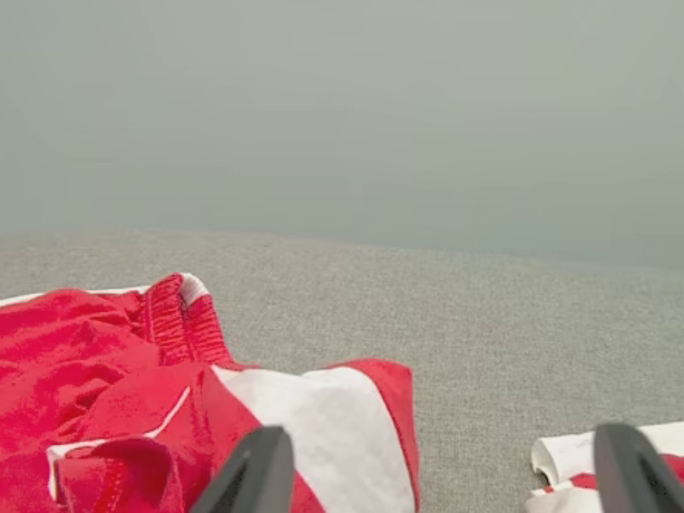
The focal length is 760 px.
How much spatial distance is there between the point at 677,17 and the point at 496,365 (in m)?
0.442

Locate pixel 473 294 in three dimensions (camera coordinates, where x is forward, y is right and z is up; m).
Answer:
(0.408, 0.071, -0.020)

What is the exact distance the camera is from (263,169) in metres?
0.760

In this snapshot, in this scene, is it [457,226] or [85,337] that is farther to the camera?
[457,226]

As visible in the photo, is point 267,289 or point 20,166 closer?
point 267,289

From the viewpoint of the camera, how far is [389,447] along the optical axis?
0.201 m

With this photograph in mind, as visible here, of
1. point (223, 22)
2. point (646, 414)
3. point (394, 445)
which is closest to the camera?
point (394, 445)

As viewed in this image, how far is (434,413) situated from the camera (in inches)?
11.95

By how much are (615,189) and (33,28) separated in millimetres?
539

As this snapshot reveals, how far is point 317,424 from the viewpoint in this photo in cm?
18.7

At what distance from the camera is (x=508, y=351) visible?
34.7 cm

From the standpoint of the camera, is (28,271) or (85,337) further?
(28,271)

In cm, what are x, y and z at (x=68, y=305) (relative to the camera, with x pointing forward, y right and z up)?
(36.9, -12.4, -2.4)

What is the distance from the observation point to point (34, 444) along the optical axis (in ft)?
0.934

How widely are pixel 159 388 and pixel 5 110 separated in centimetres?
58.3

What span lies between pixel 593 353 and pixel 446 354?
71 mm

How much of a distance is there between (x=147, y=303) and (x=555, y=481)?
0.201 meters

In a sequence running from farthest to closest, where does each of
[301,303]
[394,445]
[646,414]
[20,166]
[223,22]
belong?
[20,166] → [223,22] → [301,303] → [646,414] → [394,445]

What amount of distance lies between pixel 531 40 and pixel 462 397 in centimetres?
44.2

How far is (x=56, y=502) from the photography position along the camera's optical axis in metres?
0.213

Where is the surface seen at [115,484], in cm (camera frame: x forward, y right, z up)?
(19.7, -5.8, -5.9)

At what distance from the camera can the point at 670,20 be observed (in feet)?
2.083

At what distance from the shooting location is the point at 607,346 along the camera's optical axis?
0.350m
